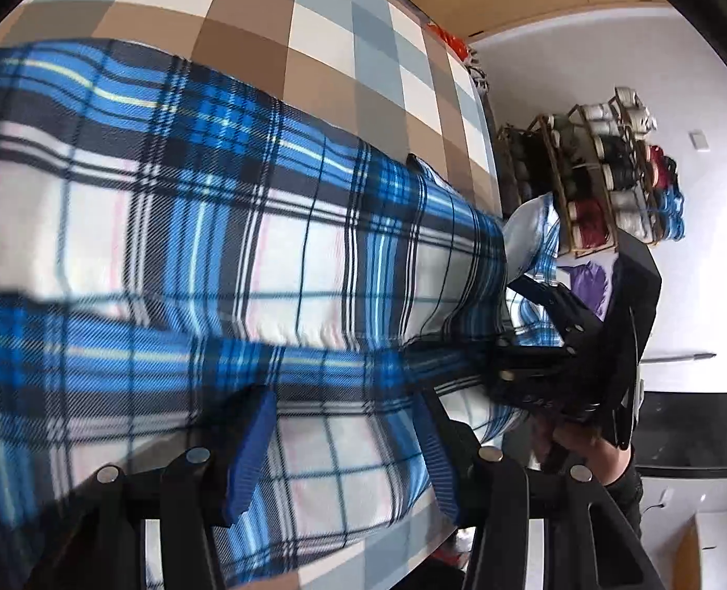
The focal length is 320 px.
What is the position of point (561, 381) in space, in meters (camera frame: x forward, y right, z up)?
(0.161, 0.118, -0.049)

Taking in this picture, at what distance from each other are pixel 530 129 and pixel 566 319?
4.909ft

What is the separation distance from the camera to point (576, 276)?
1140 millimetres

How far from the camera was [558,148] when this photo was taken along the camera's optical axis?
3.667ft

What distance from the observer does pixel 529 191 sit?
4.108 feet

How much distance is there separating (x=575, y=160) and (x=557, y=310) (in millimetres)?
1310

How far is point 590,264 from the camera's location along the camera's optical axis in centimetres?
110.7

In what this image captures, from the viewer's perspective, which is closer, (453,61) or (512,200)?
(453,61)

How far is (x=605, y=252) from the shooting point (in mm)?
1102

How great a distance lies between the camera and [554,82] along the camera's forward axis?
1.244 m

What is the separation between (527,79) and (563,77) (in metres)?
0.223

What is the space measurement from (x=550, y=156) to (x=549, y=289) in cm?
127.9

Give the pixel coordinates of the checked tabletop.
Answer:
(259,26)

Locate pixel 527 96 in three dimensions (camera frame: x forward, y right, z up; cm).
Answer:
(136.5, 91.4, 109.8)

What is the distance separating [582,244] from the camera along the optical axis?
112.3cm

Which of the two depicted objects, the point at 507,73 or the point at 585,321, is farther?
the point at 507,73

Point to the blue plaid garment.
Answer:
(198, 249)

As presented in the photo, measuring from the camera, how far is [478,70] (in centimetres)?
138.0

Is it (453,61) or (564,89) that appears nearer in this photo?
(453,61)
